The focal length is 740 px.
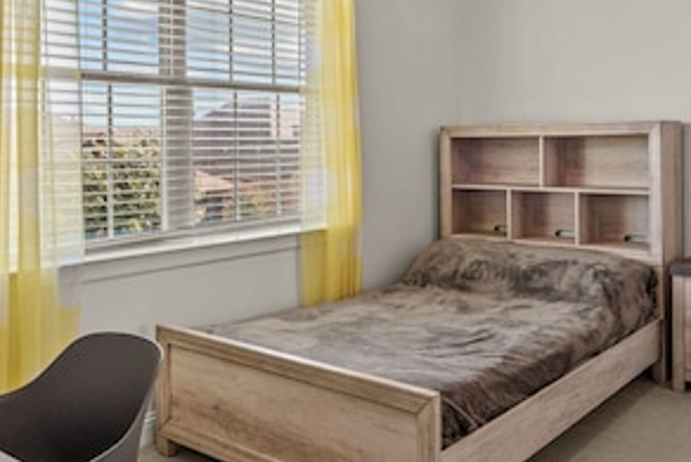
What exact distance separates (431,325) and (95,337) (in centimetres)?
148

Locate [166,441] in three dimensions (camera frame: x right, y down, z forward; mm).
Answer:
(-682, 820, 3225)

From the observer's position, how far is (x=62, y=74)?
298 centimetres

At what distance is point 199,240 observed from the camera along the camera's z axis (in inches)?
139

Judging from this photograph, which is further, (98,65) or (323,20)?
(323,20)

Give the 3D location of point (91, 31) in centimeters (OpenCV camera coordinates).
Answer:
(-101, -81, 313)

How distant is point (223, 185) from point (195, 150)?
0.75ft

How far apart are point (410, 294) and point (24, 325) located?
1.76 m

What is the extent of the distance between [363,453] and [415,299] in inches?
54.9

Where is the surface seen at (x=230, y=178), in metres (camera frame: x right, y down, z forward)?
(-0.53, -0.26, 3.68)

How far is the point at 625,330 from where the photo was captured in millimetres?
3419

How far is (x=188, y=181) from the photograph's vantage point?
3525 millimetres

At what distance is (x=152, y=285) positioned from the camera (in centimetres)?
338

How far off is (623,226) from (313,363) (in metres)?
2.31

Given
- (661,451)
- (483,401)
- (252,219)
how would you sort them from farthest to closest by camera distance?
(252,219), (661,451), (483,401)

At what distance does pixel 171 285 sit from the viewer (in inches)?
136

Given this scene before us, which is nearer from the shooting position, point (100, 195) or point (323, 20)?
point (100, 195)

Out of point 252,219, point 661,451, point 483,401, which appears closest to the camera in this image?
point 483,401

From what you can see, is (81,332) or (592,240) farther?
(592,240)

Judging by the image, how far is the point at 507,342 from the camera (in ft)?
9.59

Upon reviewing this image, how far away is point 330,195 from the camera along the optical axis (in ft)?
12.9

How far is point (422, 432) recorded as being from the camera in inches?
90.4

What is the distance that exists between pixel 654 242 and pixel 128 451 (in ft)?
9.26
